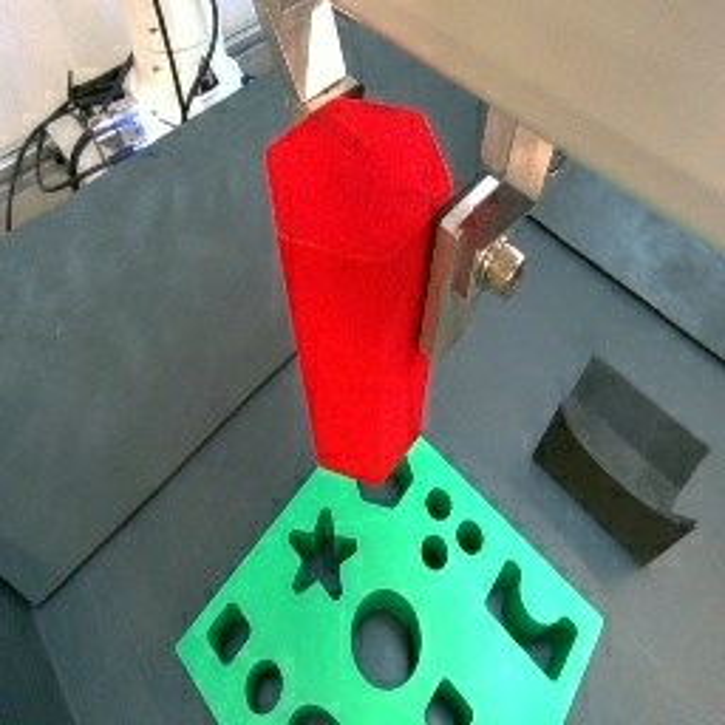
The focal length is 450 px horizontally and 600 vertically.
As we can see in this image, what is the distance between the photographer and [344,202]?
0.363 ft

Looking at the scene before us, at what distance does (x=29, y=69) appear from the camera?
0.639 metres

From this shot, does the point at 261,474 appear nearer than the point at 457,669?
No

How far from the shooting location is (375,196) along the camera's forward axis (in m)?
0.112

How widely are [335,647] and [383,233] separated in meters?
0.282

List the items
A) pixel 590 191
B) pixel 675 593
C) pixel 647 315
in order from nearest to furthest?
pixel 675 593, pixel 647 315, pixel 590 191

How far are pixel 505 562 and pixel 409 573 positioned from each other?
7.9cm

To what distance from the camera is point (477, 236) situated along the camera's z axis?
10.6 centimetres

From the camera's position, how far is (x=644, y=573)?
396 millimetres

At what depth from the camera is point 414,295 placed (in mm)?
119

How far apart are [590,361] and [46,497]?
1.710 feet

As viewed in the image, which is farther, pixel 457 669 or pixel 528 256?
pixel 528 256

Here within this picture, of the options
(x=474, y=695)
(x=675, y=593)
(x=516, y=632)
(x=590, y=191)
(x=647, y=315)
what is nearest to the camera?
(x=474, y=695)

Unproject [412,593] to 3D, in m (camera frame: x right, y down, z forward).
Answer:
(0.045, 0.132, 0.341)

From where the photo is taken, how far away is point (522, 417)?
1.537 feet

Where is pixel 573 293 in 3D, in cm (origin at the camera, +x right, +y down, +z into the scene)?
(27.4, -6.8, 55.0)

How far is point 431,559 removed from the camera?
1.263 ft

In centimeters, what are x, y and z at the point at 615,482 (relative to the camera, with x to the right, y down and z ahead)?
(22.5, 7.6, 37.8)

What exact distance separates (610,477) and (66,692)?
1.539 feet

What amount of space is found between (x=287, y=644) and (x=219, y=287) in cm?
26.1

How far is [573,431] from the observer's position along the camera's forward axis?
39.0 centimetres

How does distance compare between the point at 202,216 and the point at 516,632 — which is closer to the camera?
the point at 516,632

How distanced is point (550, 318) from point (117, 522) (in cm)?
49.5
